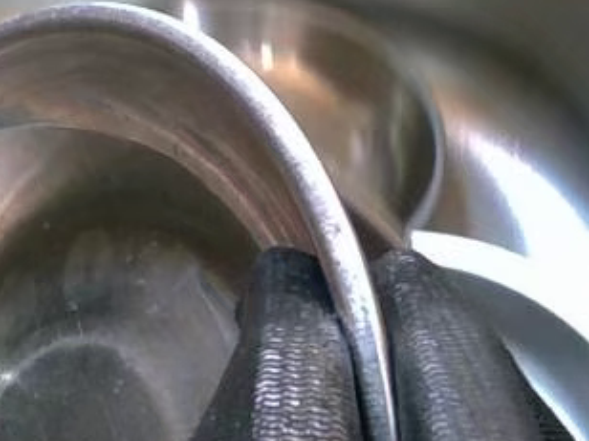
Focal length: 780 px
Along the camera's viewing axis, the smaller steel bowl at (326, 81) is 362 mm out.
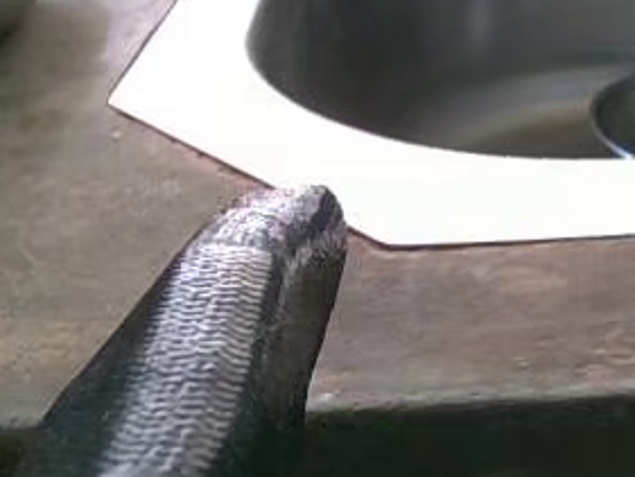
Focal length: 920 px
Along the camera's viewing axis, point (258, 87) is 232 mm out.
